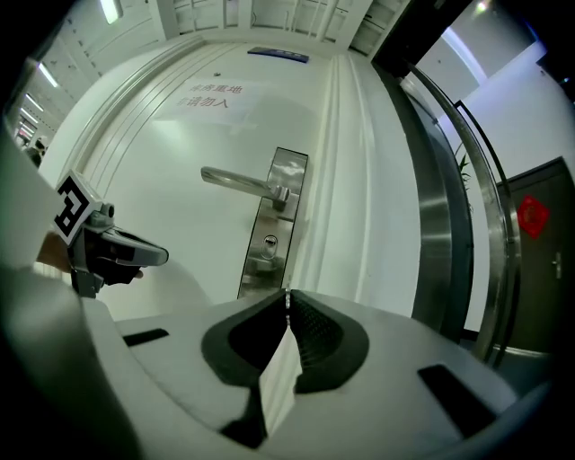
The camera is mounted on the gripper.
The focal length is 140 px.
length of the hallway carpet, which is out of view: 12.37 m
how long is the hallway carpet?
12.37 m
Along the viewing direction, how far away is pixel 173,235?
Around 8.3 inches.
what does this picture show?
it's a wide fisheye view from a gripper pointed at a white door with a metal lever handle and a sign on it.
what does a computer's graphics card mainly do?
renders images for the display
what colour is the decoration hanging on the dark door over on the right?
red
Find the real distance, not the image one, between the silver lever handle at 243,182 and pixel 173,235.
Somewhere around 7.0 inches.
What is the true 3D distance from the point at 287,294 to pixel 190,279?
It's about 8.2 inches.
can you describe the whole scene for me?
a gripper with dark fingertips is in front of a white door that has a metal handle, a lock and a sign with red chinese characters. on the left there's another gripper-like device with a black and white square marker on it. on the right there's a curved metal railing and a dark door with a red decoration, and long lights run along the ceiling on the left.
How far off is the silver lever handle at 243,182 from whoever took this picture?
Depth: 6.9 inches.
